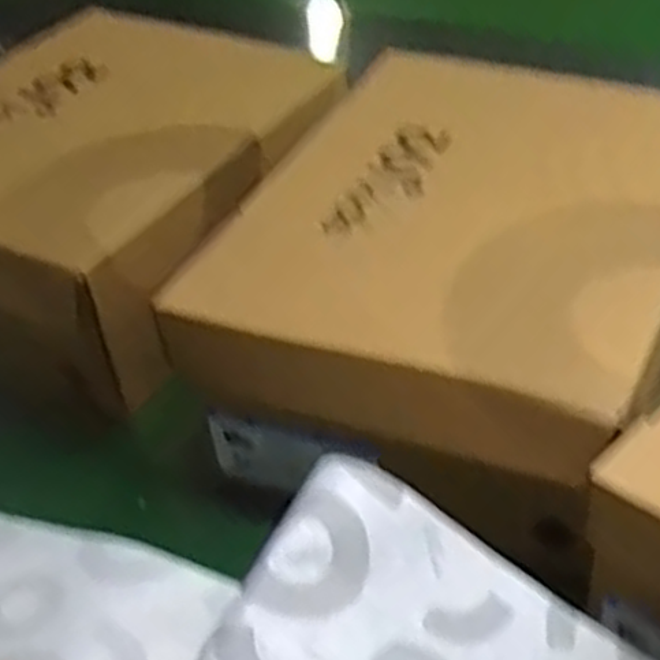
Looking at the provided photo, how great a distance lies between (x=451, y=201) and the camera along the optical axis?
23.56 inches

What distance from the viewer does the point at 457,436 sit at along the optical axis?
49.7 cm

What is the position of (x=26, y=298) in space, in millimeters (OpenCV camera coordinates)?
(-170, -15, 611)

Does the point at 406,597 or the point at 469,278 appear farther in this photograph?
the point at 469,278

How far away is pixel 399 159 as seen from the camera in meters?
0.62

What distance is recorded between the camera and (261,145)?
0.67 m

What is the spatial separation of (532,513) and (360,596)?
0.21 metres

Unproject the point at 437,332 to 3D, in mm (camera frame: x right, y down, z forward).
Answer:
(56, 2, 525)

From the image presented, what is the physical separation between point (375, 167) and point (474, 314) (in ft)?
0.43

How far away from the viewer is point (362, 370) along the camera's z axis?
0.49 meters

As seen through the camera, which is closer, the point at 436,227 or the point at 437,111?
the point at 436,227

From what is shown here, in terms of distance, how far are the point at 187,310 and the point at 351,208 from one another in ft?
0.39

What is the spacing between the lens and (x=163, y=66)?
0.77 meters

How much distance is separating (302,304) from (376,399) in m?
0.07

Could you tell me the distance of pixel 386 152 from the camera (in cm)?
63.2

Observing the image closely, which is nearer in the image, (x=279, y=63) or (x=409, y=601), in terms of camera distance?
(x=409, y=601)

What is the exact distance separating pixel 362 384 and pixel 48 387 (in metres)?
0.24

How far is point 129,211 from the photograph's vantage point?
639 mm

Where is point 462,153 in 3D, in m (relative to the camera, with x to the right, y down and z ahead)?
(0.080, -0.102, 0.630)

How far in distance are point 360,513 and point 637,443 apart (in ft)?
0.53

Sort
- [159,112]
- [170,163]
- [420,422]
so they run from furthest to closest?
[159,112] → [170,163] → [420,422]

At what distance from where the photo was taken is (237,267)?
549 millimetres

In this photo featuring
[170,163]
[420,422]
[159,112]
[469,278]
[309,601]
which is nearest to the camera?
[309,601]
